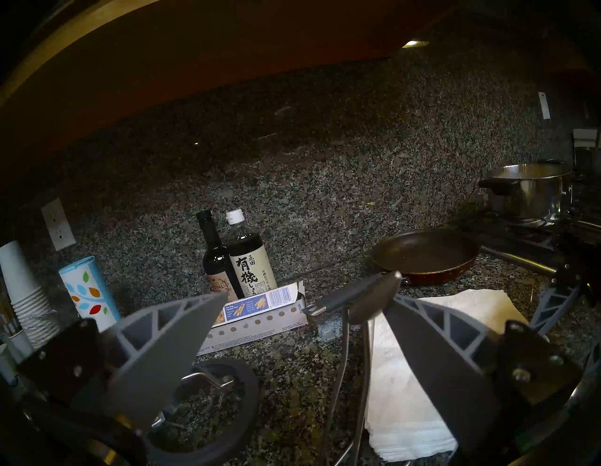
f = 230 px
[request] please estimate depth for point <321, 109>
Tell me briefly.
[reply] Roughly 0.488 m.
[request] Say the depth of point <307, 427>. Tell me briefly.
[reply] 0.212 m or so.
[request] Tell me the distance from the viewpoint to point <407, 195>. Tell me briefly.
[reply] It's about 0.575 m away.
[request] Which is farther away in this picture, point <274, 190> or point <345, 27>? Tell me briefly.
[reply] That would be point <274, 190>.
